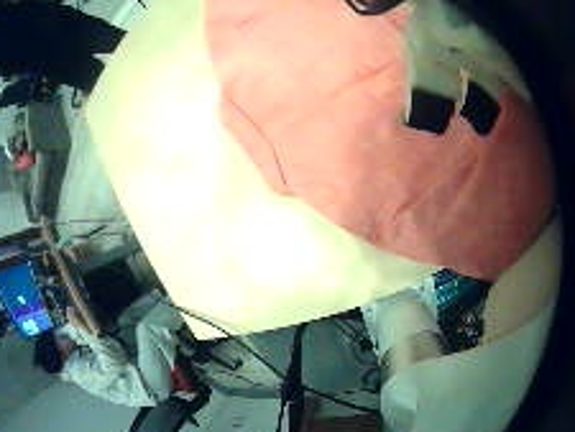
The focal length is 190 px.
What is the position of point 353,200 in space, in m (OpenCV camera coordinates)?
(0.074, -0.017, 0.220)

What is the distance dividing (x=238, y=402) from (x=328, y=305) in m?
1.98

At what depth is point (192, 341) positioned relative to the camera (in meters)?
1.17

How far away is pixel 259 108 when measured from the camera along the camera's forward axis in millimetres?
215

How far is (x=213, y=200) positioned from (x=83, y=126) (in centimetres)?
263.9

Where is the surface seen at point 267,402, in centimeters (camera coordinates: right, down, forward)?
(-3.1, 163.6, 124.5)

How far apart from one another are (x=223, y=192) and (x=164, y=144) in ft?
0.51

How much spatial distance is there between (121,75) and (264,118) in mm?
420

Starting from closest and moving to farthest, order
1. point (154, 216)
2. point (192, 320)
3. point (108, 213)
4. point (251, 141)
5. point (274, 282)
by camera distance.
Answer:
point (251, 141), point (274, 282), point (154, 216), point (192, 320), point (108, 213)

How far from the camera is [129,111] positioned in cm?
29.8

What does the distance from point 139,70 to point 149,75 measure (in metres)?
0.05

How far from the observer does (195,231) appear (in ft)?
1.04

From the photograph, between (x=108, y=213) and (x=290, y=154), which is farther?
(x=108, y=213)

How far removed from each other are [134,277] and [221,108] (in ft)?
6.88

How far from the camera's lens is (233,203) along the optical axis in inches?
11.52

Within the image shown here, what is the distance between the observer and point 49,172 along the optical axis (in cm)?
128.7

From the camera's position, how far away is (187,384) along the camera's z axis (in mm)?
793

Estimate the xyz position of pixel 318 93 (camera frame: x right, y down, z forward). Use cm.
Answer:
(4.0, -12.7, 19.1)

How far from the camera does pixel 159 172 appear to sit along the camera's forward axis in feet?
1.02

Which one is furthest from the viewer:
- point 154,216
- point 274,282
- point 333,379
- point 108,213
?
point 108,213

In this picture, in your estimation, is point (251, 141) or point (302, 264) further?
point (302, 264)

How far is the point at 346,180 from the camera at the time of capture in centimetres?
21.6
